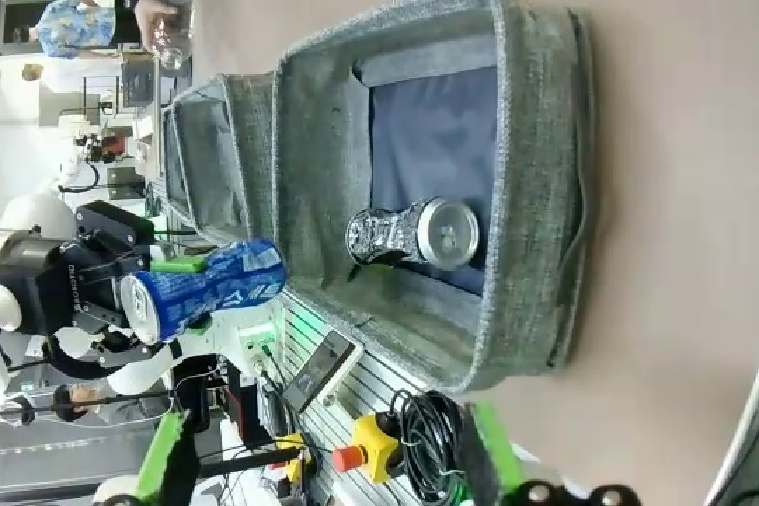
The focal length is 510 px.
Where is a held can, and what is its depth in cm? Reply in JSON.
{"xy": [206, 288], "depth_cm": 37.0}
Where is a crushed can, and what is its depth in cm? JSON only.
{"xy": [418, 233], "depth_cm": 33.4}
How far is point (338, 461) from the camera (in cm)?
70.5
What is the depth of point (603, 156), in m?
0.248
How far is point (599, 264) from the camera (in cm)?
26.1
